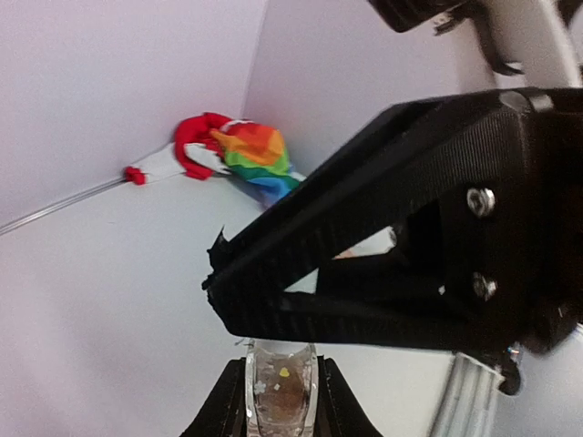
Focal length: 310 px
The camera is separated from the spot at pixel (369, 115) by six hundred seventy-six millimetres.
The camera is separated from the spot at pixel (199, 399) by three hundred five millimetres.
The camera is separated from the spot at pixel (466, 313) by sixty-five millimetres.
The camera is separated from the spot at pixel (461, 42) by four hundred ninety-five millimetres.
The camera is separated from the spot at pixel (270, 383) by seventy-five millimetres.
